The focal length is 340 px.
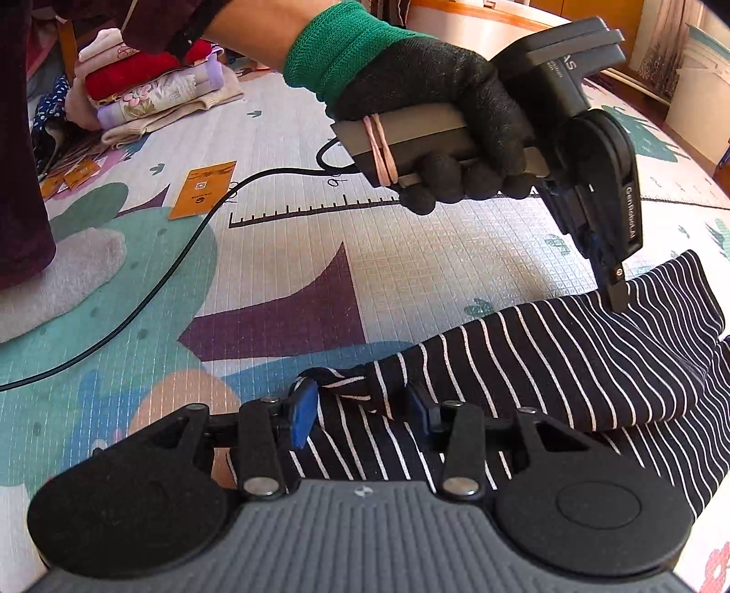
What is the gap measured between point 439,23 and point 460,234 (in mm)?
534

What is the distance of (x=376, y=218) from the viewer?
271mm

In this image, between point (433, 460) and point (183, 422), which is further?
point (433, 460)

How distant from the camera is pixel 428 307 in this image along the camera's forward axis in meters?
0.221

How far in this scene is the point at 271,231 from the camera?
0.263m

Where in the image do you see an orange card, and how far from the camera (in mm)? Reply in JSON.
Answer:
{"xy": [202, 189], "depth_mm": 301}

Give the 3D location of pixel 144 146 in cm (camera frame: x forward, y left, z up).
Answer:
(38.3, 31.6, 23.6)

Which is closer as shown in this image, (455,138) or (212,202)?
(455,138)

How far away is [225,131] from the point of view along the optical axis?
0.381 metres

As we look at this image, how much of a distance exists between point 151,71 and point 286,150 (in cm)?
28.6

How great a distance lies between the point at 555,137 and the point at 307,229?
0.192 meters

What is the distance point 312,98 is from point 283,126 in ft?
0.339

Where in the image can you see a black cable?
(182,256)

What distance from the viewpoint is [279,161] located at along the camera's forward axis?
326mm

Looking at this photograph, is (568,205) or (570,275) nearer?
(568,205)

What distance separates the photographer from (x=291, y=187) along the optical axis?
0.297 m

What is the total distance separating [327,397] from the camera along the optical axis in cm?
16.7

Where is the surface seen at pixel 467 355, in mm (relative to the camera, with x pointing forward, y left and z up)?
(172, -57, -26)

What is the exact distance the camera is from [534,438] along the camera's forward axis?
0.224 feet
